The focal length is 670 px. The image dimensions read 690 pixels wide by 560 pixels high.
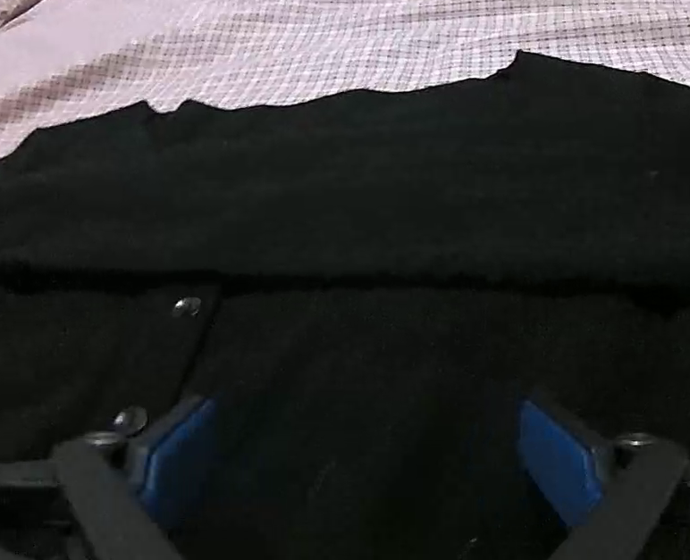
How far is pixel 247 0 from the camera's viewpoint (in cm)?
64.3

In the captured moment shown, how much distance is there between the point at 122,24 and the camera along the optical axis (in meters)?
0.667

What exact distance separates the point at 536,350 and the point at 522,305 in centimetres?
2.2

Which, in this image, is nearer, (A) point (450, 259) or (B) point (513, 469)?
(B) point (513, 469)

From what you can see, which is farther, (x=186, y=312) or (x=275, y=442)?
(x=186, y=312)

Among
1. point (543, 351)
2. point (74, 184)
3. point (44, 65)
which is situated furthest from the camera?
point (44, 65)

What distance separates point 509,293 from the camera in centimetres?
22.3

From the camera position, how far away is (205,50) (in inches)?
20.07

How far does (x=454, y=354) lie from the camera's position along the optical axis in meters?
0.205

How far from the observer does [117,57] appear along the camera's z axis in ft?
1.688

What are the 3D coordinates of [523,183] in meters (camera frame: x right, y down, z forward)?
(0.075, -0.041, 0.272)

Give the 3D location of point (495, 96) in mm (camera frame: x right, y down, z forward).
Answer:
(82, -100, 346)

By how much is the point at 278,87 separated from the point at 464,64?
0.125m

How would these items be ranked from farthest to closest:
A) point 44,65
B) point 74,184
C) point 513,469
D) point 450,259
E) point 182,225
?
point 44,65 → point 74,184 → point 182,225 → point 450,259 → point 513,469

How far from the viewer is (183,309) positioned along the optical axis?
0.818 ft

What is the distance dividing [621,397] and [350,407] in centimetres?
8.0

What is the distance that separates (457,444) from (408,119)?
212mm

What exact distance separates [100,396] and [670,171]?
0.800 ft

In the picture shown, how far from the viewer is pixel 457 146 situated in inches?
12.30

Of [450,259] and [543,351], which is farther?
[450,259]

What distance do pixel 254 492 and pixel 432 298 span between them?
9.1 centimetres

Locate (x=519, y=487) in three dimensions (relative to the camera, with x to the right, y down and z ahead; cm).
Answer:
(4.5, 5.5, 16.4)

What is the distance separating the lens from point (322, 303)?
0.238m
